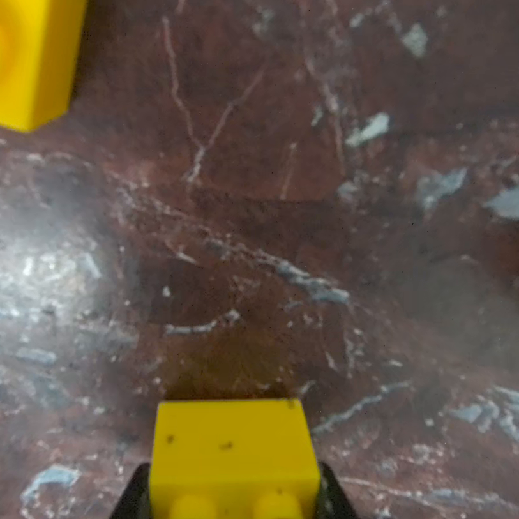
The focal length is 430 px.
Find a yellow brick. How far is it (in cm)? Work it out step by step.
Pixel: (233, 466)
Edges: (152, 506), (314, 502)
Size in the image = sqrt((314 - 152)**2 + (506 - 502)**2) = 162 px
True size ~ 3.1 cm
Distance = focal length * true size / size in the image = 430 * 3.1 / 162 = 8.2 cm
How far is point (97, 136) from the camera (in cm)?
7.6
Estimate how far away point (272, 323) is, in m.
0.092
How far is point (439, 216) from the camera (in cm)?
8.5
